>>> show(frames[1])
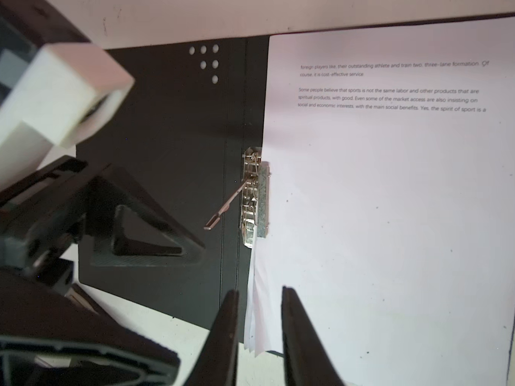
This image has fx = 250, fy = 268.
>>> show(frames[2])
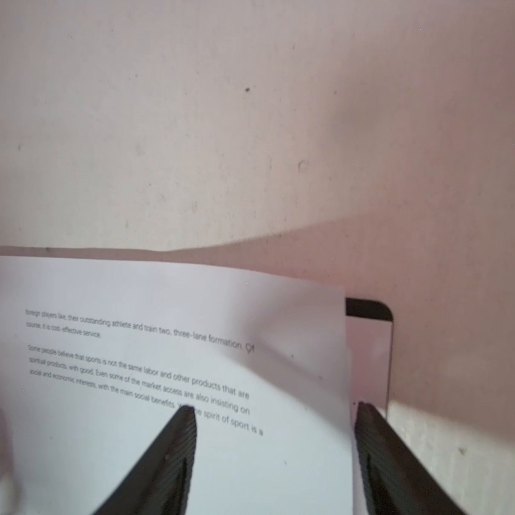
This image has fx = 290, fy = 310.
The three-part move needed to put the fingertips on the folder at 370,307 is four centimetres right, three centimetres up and two centimetres forward.
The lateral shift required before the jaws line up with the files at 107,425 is eight centimetres left.
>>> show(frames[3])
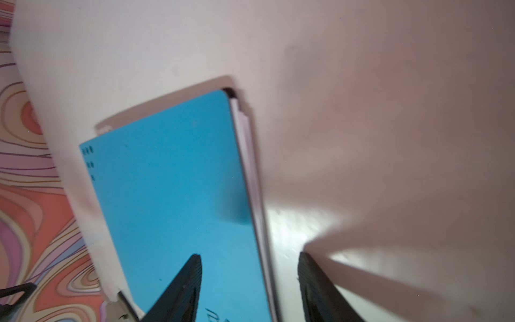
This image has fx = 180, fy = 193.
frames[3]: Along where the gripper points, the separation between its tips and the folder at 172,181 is five centimetres.
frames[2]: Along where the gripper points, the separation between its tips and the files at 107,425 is four centimetres.
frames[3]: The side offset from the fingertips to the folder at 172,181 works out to five centimetres left.
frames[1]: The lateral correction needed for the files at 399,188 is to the right.
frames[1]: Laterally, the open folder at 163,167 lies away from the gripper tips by eleven centimetres left.
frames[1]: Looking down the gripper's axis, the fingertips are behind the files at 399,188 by twelve centimetres.
